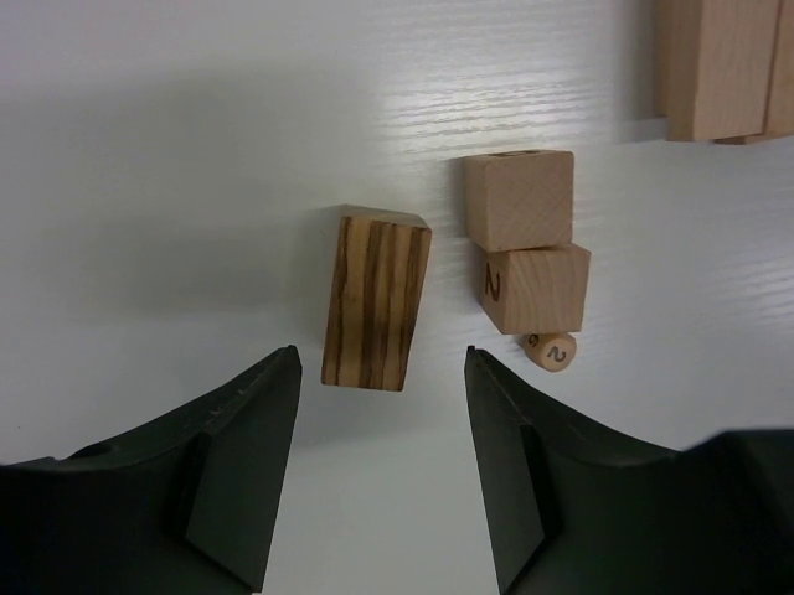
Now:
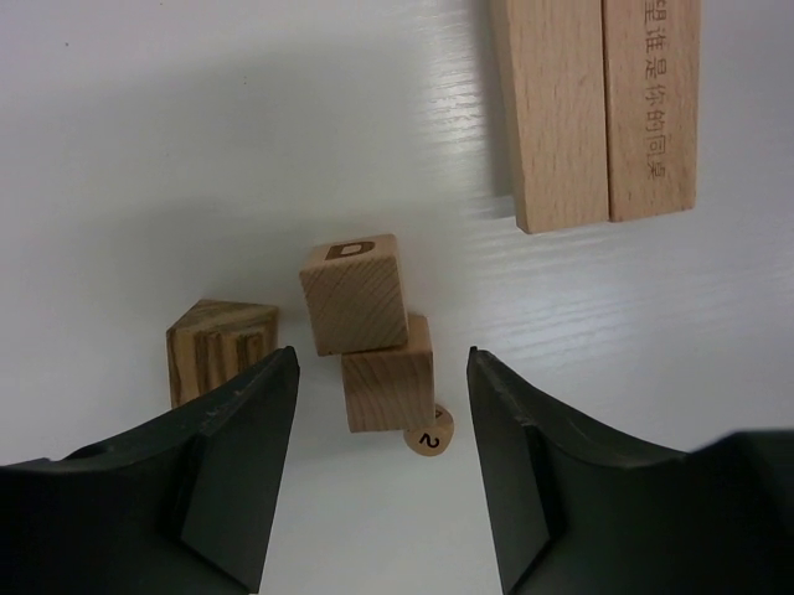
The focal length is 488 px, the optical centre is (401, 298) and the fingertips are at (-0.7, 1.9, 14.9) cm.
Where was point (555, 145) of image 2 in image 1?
[728, 56]
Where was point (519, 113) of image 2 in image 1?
[703, 24]
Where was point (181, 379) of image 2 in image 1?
[348, 271]
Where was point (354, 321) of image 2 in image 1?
[526, 218]
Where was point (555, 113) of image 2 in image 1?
[734, 26]
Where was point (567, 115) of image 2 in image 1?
[743, 30]
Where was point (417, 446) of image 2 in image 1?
[543, 360]
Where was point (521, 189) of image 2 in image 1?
[689, 97]
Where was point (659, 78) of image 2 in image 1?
out of view
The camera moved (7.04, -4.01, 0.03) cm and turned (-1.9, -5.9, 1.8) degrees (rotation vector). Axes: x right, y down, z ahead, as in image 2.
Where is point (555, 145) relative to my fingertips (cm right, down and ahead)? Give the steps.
Same point in image 1: (728, 56)
Lens distortion: small
Corrected for the turn = (728, 56) rotated by (1.9, 5.9, -1.8) degrees = (805, 3)
Parallax in x = 805 - 555 = 250 px
Pixels from centre = 805 - 401 = 404 px
Depth = (focal length * move right - pixels from centre * move ahead) / parallax = (488 * 7.04 - 404 * 0.03) / 250 = (3435.52 - 12.12) / 250 = 3423.4 / 250 = 13.7 cm
Right of the camera = (x - centre x) * depth / focal length = (555 - 401) * 13.7 / 488 = 4.3 cm
Down from the camera = (y - centre y) * depth / focal length = (145 - 298) * 13.7 / 488 = -4.3 cm
From the fingertips = (right, down, depth) - fingertips = (4.3, -4.3, 13.7) - (-0.7, 1.9, 14.9) = (5.0, -6.2, -1.2) cm
Between the fingers? no
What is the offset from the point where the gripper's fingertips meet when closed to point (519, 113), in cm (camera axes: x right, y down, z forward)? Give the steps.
Same point in image 1: (703, 24)
Lens distortion: small
Corrected for the turn = (703, 24) rotated by (1.9, 5.9, -1.8) degrees = (775, -30)
Parallax in x = 775 - 519 = 256 px
Pixels from centre = 775 - 401 = 374 px
Depth = (focal length * move right - pixels from centre * move ahead) / parallax = (488 * 7.04 - 374 * 0.03) / 256 = (3435.52 - 11.22) / 256 = 3424.3 / 256 = 13.4 cm
Right of the camera = (x - centre x) * depth / focal length = (519 - 401) * 13.4 / 488 = 3.2 cm
Down from the camera = (y - centre y) * depth / focal length = (113 - 298) * 13.4 / 488 = -5.1 cm
From the fingertips = (right, down, depth) - fingertips = (3.2, -5.1, 13.4) - (-0.7, 1.9, 14.9) = (3.9, -7.0, -1.5) cm
Between the fingers? no
